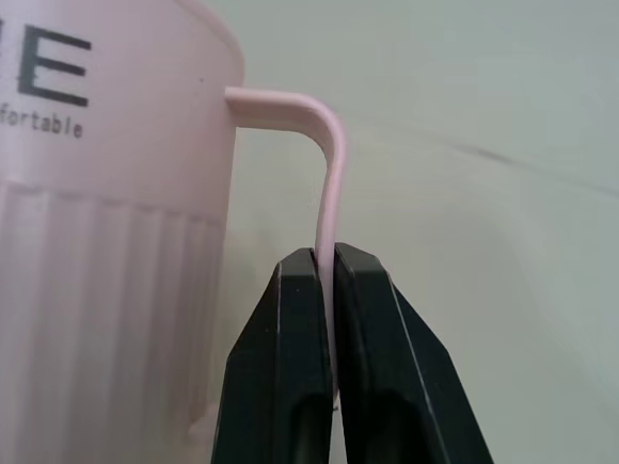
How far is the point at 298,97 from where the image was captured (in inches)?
3.57

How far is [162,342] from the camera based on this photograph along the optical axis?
79 millimetres

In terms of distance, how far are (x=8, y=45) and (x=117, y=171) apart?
25 mm

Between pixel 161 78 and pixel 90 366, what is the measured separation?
0.174 ft

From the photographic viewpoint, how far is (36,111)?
0.067 meters

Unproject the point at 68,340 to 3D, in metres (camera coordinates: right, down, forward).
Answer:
(-0.039, 0.018, 0.068)

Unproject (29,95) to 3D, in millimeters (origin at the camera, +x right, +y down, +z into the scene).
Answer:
(-45, -22, 66)

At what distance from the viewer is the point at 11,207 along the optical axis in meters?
0.065

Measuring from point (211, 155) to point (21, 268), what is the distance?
0.136ft

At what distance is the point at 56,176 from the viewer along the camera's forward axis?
6.8 cm

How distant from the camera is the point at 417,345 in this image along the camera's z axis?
0.064 metres

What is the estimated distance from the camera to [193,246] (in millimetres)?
85

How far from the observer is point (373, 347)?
62 millimetres

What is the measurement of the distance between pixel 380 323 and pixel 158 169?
0.049m

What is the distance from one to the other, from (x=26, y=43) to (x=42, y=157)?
0.061 feet

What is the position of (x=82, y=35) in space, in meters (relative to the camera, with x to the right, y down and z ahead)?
(-0.038, -0.033, 0.069)

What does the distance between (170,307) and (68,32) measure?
0.166 feet

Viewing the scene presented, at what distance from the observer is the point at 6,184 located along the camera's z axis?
65mm
